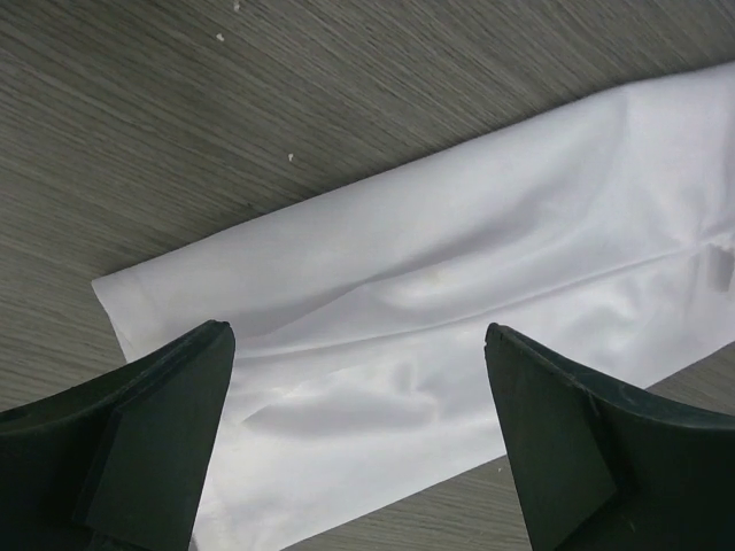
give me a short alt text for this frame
Wrist camera view of two dark gripper fingers over a wrinkled white cloth on a grey-brown surface.

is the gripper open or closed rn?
open

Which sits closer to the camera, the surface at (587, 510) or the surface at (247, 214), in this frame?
the surface at (587, 510)

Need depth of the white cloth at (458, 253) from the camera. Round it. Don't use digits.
twenty-five centimetres

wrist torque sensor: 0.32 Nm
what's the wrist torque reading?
The wrist torque sensor reads 0.32 Nm.

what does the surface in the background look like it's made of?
It looks like wood or a wood-grain laminate.

